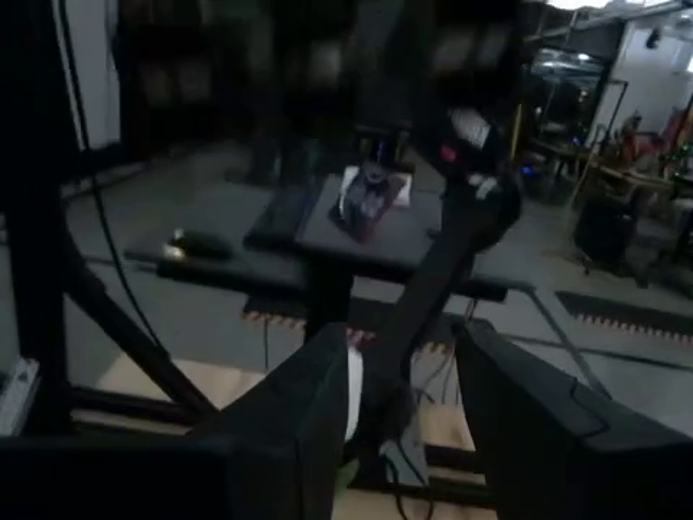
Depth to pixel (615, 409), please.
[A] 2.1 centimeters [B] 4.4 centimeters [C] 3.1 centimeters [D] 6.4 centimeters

[D] 6.4 centimeters

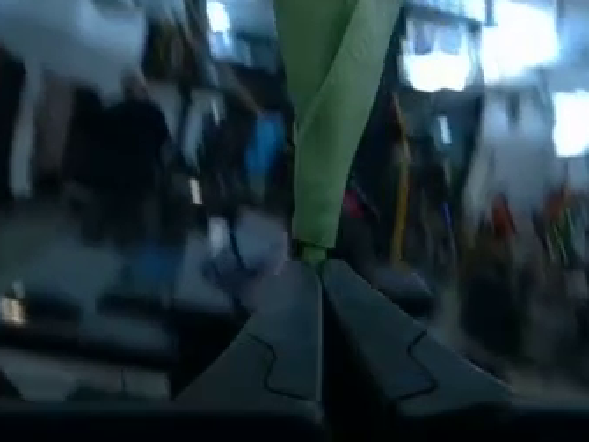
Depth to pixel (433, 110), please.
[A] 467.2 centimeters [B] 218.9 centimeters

[A] 467.2 centimeters

